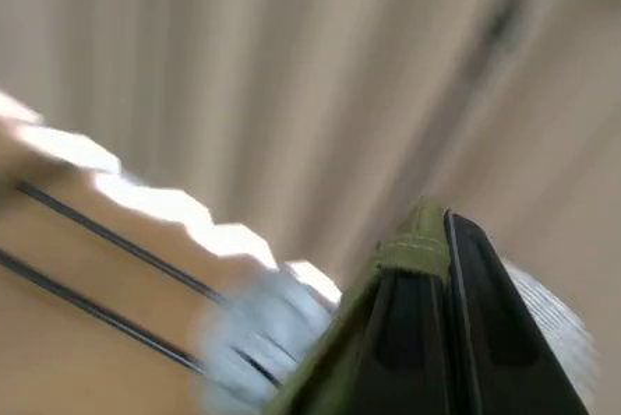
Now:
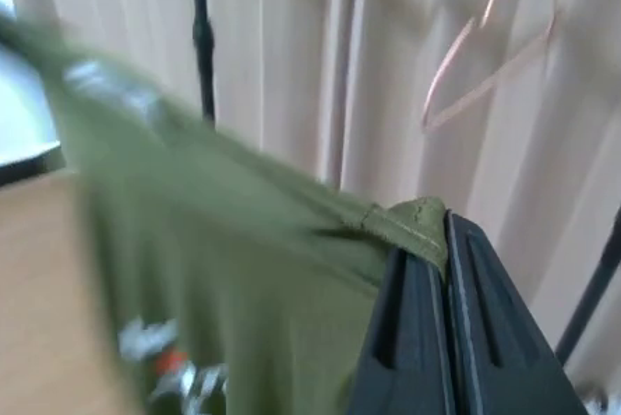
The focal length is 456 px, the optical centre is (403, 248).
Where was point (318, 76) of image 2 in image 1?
out of view
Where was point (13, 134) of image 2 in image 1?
out of view
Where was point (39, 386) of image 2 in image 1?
out of view
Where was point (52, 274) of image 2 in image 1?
out of view
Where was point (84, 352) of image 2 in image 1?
out of view
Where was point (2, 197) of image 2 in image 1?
out of view
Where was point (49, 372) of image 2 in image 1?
out of view
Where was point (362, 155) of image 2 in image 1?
out of view
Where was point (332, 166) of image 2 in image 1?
out of view
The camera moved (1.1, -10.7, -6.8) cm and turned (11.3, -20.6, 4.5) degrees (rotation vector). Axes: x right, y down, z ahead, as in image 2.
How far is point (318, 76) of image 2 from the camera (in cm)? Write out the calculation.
In image 1: out of view, so can't triangulate
Estimated depth ≈ 87.1 cm
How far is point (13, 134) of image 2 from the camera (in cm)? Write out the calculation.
In image 1: out of view, so can't triangulate
Estimated depth ≈ 150.8 cm
